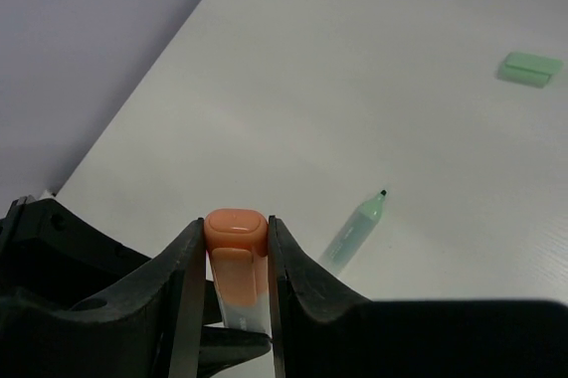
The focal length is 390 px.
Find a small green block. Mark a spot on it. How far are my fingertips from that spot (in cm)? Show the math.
Where the fingertips would meet: at (237, 227), depth ≈ 14.9 cm
Small green block: at (524, 69), depth ≈ 34.2 cm
Forward = object depth - fingertip depth = 34.2 - 14.9 = 19.3 cm
Right of the fingertips ≈ 24.5 cm
Down from the fingertips ≈ -11.4 cm
Distance = √(forward² + right² + down²) = √(19.3² + 24.5² + (-11.4)²) = 33.2 cm
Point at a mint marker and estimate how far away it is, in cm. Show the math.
Pixel: (361, 223)
Edge pixels: (346, 222), (366, 237)
Size in pixels = √((366 - 346)² + (237 - 222)²) = 25 px
Physical size ≈ 2.3 cm
Distance = focal length × physical size / size in pixels = 390 × 2.3 / 25 = 35.9 cm
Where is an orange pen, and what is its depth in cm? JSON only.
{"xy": [235, 231], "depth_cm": 13.5}
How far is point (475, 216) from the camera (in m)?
0.34
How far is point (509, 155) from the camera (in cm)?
33.9
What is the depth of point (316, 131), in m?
0.44
